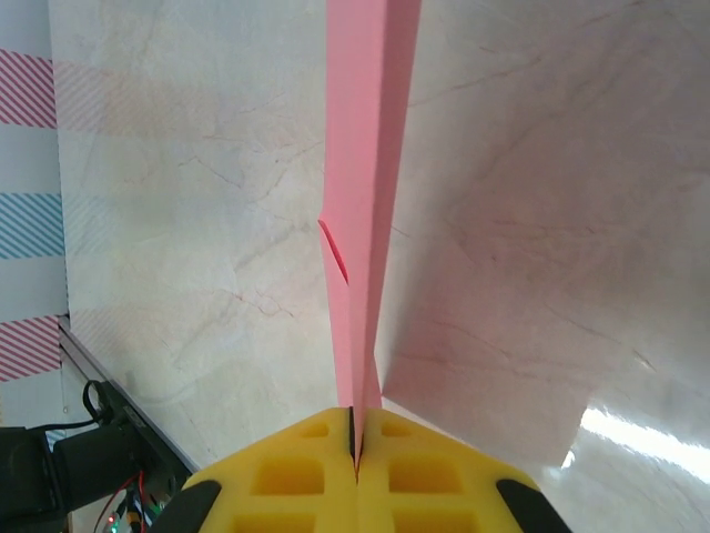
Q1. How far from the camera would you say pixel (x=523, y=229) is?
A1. 0.142 meters

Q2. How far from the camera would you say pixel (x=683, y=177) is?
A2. 0.111 meters

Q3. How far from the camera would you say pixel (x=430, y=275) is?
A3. 0.169 meters

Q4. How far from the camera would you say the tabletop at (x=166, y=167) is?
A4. 0.325 meters

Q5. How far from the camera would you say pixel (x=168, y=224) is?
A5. 0.334 meters

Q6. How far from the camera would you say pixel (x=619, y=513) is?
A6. 0.130 meters

